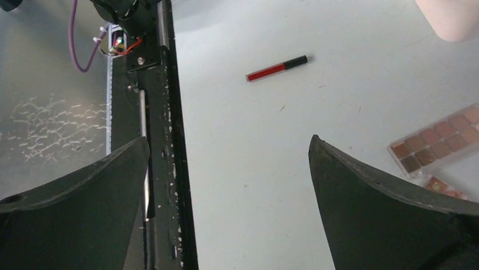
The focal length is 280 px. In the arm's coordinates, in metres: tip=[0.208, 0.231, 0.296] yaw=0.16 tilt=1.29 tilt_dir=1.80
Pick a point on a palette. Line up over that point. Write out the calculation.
Palette: at (447, 137)
Where the gripper would land: (277, 196)
Offset right in the image ≈ 0.232 m
Offset up in the image ≈ 0.068 m
Image right, in the arm's axes = (cos(yaw), sin(yaw)) = (cos(0.16), sin(0.16)) = (0.987, 0.159)
Image up, in the arm's axes = (-sin(yaw), cos(yaw)) = (-0.159, 0.987)
Move = offset right × image right + offset up × image up = 0.232 × (0.987, 0.159) + 0.068 × (-0.159, 0.987) = (0.218, 0.104) m
New position = tip + move = (0.208, 0.231) + (0.218, 0.104) = (0.426, 0.335) m
Length of the move = √(0.218² + 0.104²) = 0.242 m
Lined up before moving (within 0.02 m)? 0.242 ≥ 0.02, so no
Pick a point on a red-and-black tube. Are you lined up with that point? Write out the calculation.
Red-and-black tube: at (275, 69)
Where the gripper would land: (277, 196)
Offset right in the image ≈ 0.012 m
Offset up in the image ≈ 0.203 m
Image right, in the arm's axes = (cos(yaw), sin(yaw)) = (cos(0.16), sin(0.16)) = (0.987, 0.159)
Image up, in the arm's axes = (-sin(yaw), cos(yaw)) = (-0.159, 0.987)
Move = offset right × image right + offset up × image up = 0.012 × (0.987, 0.159) + 0.203 × (-0.159, 0.987) = (-0.020, 0.202) m
New position = tip + move = (0.208, 0.231) + (-0.020, 0.202) = (0.188, 0.433) m
Length of the move = √((-0.020)² + 0.202²) = 0.203 m
Lined up (within 0.02 m)? 0.203 ≥ 0.02, so no
